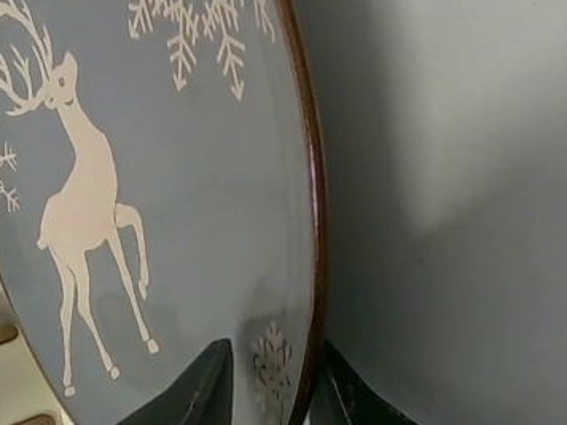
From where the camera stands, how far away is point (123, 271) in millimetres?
183

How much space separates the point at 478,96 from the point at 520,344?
0.039 m

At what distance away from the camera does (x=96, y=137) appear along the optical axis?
17.9cm

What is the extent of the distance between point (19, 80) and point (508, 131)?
0.539 ft

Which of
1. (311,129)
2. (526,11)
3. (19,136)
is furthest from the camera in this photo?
(19,136)

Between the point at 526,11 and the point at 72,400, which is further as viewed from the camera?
the point at 72,400

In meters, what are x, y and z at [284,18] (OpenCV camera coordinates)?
(0.000, -0.033, 0.112)

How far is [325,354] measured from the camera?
125 mm

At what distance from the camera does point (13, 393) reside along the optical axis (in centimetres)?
28.9

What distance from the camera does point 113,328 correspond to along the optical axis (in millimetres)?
194

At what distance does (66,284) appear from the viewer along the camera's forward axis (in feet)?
0.695

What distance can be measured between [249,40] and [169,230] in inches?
2.28

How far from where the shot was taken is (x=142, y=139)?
162mm

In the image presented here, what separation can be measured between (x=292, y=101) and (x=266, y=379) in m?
0.061

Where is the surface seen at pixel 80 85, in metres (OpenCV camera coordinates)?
(-0.057, -0.036, 0.179)

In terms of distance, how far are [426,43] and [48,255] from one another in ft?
0.532

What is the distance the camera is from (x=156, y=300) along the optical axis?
0.172 m

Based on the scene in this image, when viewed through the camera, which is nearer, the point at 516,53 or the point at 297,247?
the point at 516,53

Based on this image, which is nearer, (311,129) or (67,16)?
(311,129)

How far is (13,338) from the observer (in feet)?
0.994

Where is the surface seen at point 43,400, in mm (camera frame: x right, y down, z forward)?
(-119, 93, 298)

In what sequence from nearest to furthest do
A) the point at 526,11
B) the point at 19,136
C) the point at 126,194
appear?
the point at 526,11
the point at 126,194
the point at 19,136

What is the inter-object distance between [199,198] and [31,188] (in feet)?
0.313
